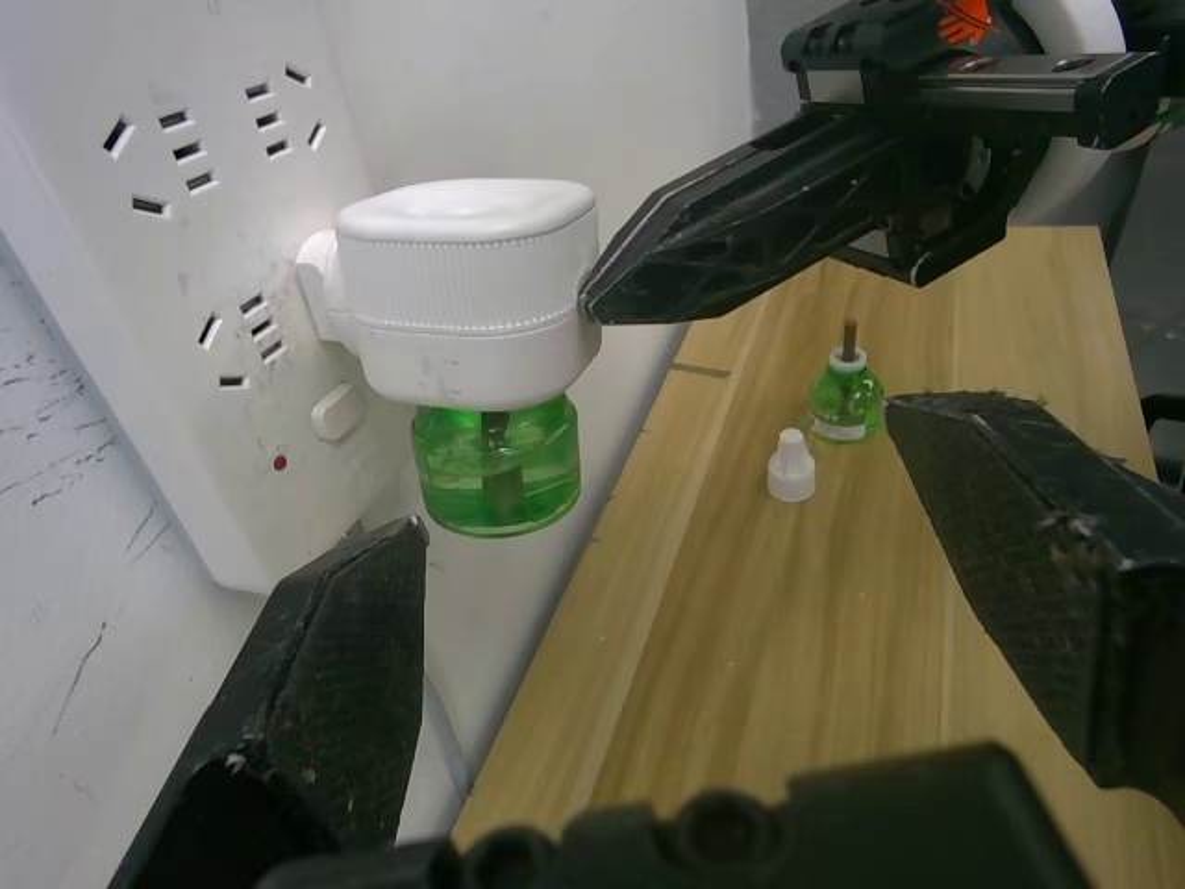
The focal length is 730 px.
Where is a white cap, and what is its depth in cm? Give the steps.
Position in the image: (791, 469)
Edges: (791, 428), (791, 502)
Apparent size = 502 - 428 = 74 px
Real size ~ 4.3 cm
Depth = focal length * real size / apparent size = 730 * 4.3 / 74 = 42.4 cm
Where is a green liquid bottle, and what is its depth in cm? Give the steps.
Position in the image: (495, 465)
Edges: (418, 476), (579, 461)
Apparent size = sqrt((579 - 418)**2 + (476 - 461)**2) = 162 px
Real size ~ 4.0 cm
Depth = focal length * real size / apparent size = 730 * 4.0 / 162 = 18.0 cm
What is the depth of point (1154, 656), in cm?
6.2
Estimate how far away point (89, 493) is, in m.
0.167
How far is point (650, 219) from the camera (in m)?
0.146
